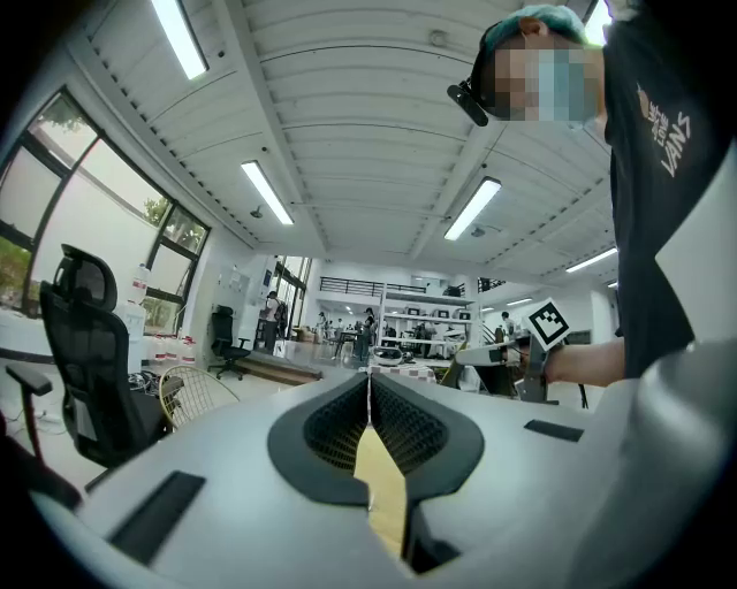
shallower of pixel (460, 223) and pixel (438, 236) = Pixel (460, 223).
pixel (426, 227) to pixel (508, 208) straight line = 1.4 metres.
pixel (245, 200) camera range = 2.6 metres.
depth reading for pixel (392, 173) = 2.0 metres.
